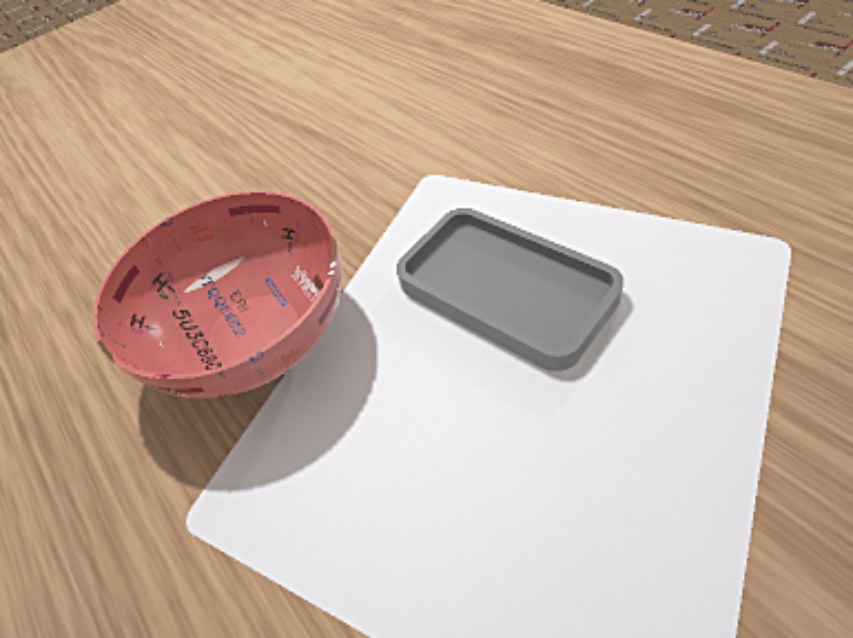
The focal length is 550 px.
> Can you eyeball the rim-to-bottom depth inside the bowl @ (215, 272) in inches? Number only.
2.6
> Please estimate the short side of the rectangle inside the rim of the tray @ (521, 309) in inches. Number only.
2.9
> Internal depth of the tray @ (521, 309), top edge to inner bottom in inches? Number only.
0.4
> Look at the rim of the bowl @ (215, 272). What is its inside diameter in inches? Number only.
6.2
